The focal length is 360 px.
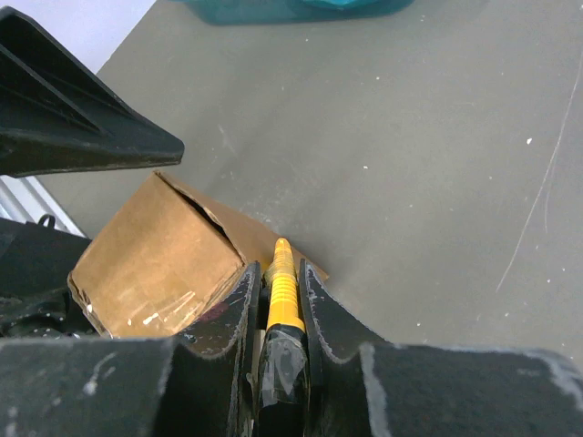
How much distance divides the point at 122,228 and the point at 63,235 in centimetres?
7.0

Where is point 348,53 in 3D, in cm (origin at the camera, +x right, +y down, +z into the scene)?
(6.8, -20.0, 42.1)

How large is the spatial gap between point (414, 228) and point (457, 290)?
0.072m

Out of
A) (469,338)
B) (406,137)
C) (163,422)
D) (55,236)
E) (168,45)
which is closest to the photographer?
(163,422)

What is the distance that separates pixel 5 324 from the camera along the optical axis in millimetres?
303

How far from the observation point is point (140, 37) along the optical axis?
51.3 cm

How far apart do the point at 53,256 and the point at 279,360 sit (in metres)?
0.194

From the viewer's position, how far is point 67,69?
14.4 centimetres

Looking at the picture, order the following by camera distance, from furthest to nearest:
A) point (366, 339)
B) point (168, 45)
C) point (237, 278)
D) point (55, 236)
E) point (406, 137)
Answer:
point (168, 45) > point (406, 137) > point (55, 236) > point (237, 278) > point (366, 339)

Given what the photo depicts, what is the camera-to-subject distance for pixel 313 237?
38.9 cm

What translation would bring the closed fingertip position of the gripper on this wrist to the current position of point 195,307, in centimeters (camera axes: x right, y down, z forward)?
(-3.8, 1.7, 0.5)

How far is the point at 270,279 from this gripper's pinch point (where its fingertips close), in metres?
0.022

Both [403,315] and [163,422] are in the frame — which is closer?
[163,422]

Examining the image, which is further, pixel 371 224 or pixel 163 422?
pixel 371 224

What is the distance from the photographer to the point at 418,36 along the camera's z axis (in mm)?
403

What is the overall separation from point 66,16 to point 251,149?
1.079 feet

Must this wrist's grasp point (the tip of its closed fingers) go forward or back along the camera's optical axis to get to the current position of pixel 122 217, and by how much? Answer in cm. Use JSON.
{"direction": "forward", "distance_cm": 2.9}

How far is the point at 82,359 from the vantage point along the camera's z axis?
3.2 centimetres

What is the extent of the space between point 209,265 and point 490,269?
11.45 inches

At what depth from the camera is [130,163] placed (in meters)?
0.147

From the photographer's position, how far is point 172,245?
164mm

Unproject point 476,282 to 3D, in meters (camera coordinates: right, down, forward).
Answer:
(0.177, 0.058, 0.339)

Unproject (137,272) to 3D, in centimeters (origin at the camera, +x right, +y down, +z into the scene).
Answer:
(-7.2, 2.4, 16.7)

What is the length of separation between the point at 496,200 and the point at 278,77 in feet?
0.930

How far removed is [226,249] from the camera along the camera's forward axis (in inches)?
6.15

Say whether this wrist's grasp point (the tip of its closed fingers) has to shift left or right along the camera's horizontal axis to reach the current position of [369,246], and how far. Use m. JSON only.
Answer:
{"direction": "right", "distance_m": 0.085}

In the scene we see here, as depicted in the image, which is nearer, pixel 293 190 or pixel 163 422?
pixel 163 422
